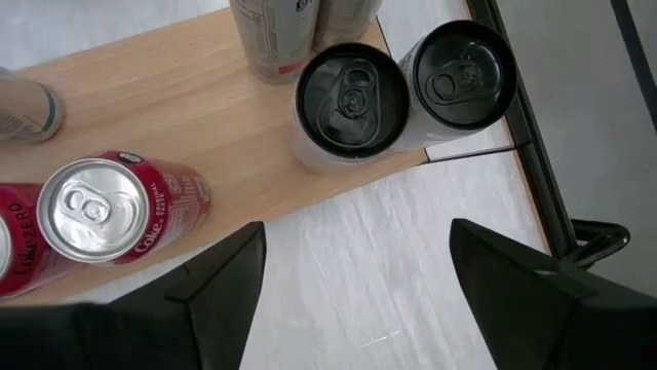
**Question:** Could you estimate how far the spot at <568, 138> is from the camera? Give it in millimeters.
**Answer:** 1279 mm

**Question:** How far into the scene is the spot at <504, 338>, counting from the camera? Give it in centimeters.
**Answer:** 8.0 cm

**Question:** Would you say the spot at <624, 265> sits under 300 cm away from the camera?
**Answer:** yes

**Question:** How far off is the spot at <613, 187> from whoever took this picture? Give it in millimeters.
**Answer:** 1302 mm

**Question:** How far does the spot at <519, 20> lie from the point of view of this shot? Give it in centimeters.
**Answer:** 125.6 cm

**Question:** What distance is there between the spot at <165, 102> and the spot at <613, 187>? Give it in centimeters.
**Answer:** 163.2 cm

